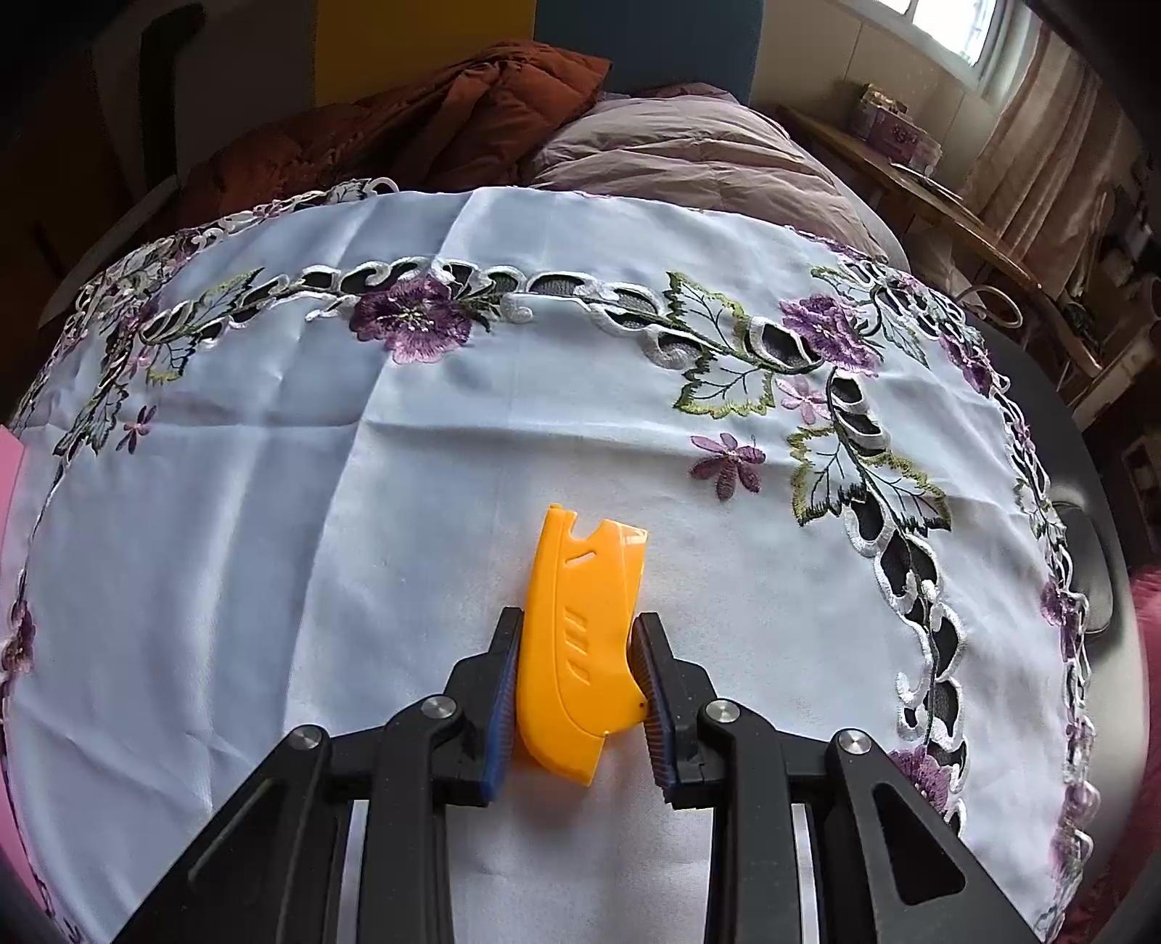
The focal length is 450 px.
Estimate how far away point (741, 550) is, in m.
0.141
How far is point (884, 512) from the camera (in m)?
0.153
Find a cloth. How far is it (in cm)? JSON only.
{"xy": [308, 430], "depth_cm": 14.3}
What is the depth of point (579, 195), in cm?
24.2
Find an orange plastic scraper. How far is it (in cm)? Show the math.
Location: (578, 693)
Opposite edges: (521, 644), (626, 645)
Apparent size = √((626 − 521)² + (645 − 644)²) = 105 px
True size ≈ 2.5 cm
Distance from the camera = focal length × true size / apparent size = 450 × 2.5 / 105 = 10.7 cm
